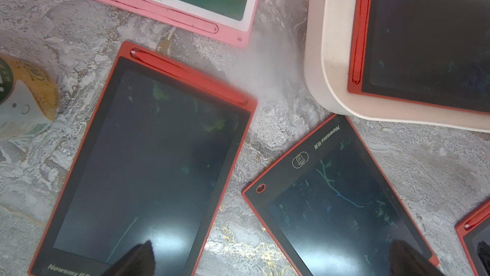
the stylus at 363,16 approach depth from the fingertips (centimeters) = 23.5
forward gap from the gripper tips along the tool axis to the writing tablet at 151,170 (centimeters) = 13.4
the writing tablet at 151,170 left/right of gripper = left
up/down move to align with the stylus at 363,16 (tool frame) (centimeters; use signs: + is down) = -5.4
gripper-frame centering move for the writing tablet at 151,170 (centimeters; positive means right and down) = -12.0, 7.0
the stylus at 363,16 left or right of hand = right
